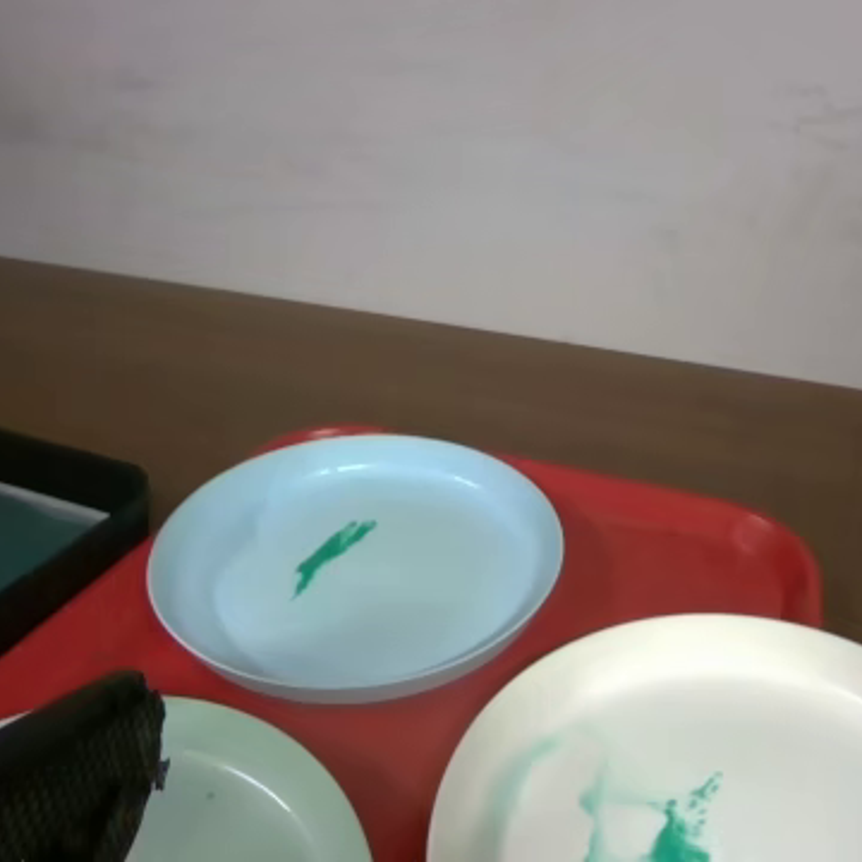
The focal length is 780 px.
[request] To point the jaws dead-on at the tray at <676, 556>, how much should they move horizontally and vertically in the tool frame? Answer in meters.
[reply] right 0.076 meters and down 0.154 meters
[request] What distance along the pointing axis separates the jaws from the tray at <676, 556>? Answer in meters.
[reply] 0.264 meters
